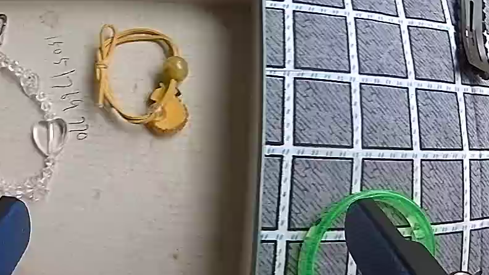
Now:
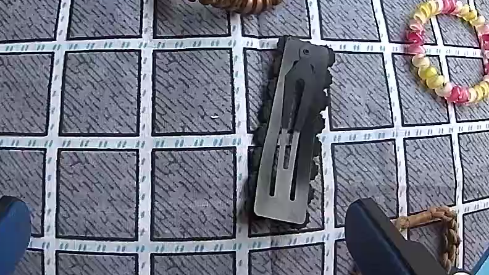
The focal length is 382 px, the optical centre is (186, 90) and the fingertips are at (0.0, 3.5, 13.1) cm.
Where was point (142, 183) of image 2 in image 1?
[405, 44]
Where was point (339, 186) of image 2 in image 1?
out of view
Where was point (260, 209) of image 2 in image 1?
[471, 61]
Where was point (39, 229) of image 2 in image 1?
[347, 67]
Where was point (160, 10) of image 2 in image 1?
out of view
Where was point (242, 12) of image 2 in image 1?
out of view
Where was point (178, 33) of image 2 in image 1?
out of view
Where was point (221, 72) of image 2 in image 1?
out of view
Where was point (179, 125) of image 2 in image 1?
[418, 14]
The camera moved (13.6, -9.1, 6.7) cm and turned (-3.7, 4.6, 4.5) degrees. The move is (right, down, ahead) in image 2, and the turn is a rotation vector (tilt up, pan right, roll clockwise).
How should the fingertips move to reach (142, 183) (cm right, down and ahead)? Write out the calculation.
In image 1: (405, 44)
Lens distortion: too large to triangulate
Estimated depth ≈ 15.3 cm
Right of the camera = (x − centre x) × depth ÷ focal length = (142 − 186) × 15.3 ÷ 382 = -1.8 cm
Down from the camera = (y − centre y) × depth ÷ focal length = (183 − 90) × 15.3 ÷ 382 = 3.7 cm
From the fingertips = (right, down, depth) − fingertips = (-1.8, 3.7, 15.3) − (0.0, 3.5, 13.1) = (-1.8, 0.2, 2.2) cm
Is that point where the fingertips would close? no
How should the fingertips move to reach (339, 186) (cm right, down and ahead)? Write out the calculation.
In image 1: out of view, so can't triangulate
Estimated depth ≈ 15.5 cm
Right of the camera ≈ 6.7 cm
Down from the camera ≈ 4.2 cm
From the fingertips = (right, down, depth) − fingertips = (6.7, 4.2, 15.5) − (0.0, 3.5, 13.1) = (6.7, 0.7, 2.4) cm
Is that point where the fingertips would close? no
